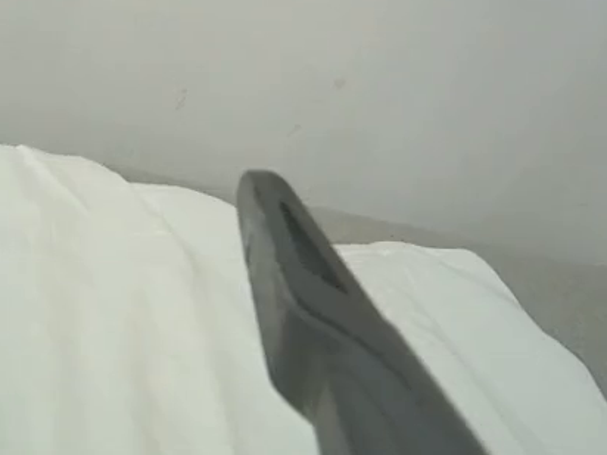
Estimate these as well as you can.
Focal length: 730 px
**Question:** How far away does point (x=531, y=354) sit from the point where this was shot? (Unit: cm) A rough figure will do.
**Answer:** Depth: 41 centimeters.

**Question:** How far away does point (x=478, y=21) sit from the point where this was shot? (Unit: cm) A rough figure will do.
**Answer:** Depth: 63 centimeters.

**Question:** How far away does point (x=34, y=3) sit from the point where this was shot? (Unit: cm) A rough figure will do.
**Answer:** Depth: 51 centimeters.

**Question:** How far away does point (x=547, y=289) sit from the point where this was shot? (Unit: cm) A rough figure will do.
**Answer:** Depth: 50 centimeters.

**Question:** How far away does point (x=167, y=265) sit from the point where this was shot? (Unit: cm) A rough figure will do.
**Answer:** Depth: 36 centimeters.

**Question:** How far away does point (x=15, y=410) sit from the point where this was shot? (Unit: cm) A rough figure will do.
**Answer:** Depth: 27 centimeters.

